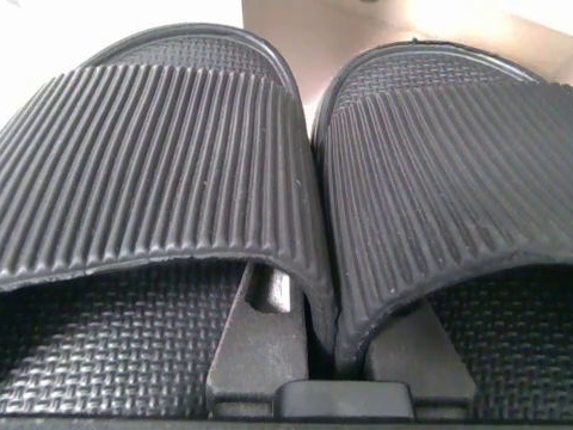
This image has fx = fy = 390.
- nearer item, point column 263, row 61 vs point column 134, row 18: Point column 263, row 61
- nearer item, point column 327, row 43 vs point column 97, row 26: Point column 97, row 26
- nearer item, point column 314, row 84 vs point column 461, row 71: Point column 461, row 71
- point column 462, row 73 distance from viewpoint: 5.6 inches
